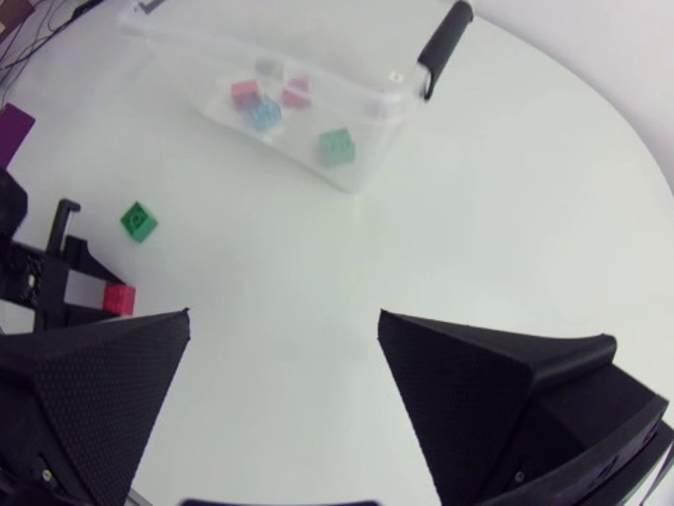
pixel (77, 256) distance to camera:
0.225m
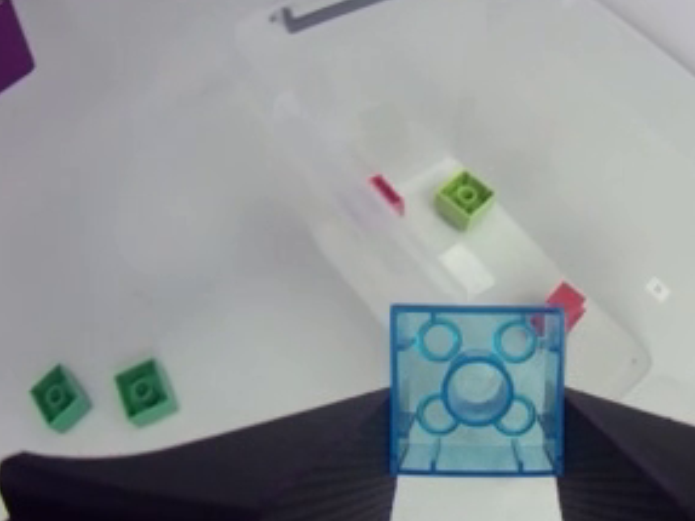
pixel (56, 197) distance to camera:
0.426m
